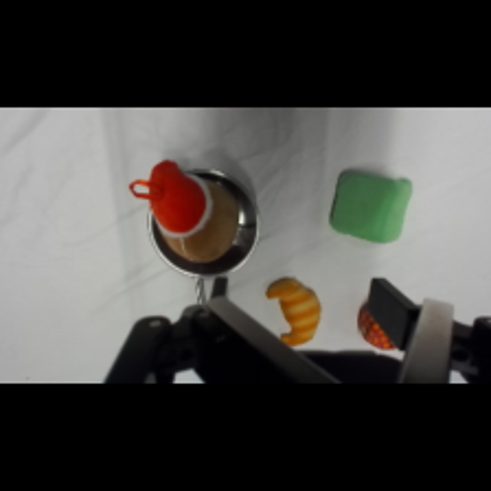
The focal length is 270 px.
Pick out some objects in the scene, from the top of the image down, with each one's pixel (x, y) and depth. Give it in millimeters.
1. green block: [371, 209]; 324 mm
2. brown bottle with red cap: [198, 218]; 262 mm
3. metal pan: [246, 240]; 344 mm
4. toy croissant: [301, 307]; 381 mm

